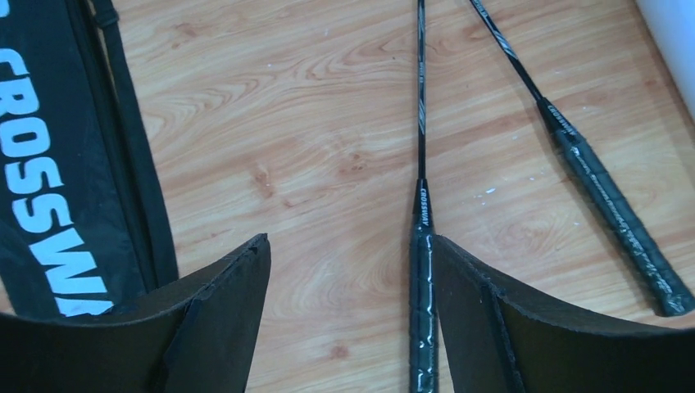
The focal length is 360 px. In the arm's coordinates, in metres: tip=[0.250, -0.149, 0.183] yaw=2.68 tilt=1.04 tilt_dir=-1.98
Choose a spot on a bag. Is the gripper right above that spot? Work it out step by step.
Bag: pixel (88, 255)
Where the gripper would land: (367, 248)
Error right in the picture ≈ -0.263 m
Error up in the picture ≈ -0.010 m
Picture right, in the arm's axes = (cos(yaw), sin(yaw)) = (cos(2.68), sin(2.68)) = (-0.895, 0.445)
Picture up, in the arm's axes = (-sin(yaw), cos(yaw)) = (-0.445, -0.895)
Move = error right × picture right + error up × picture up = -0.263 × (-0.895, 0.445) + (-0.010) × (-0.445, -0.895) = (0.240, -0.108) m
Goal = tip + move = (0.250, -0.149) + (0.240, -0.108) = (0.490, -0.257) m
Distance to move = √(0.240² + (-0.108)²) = 0.263 m
Lined up (within 0.02 m)? 0.263 ≥ 0.02, so no
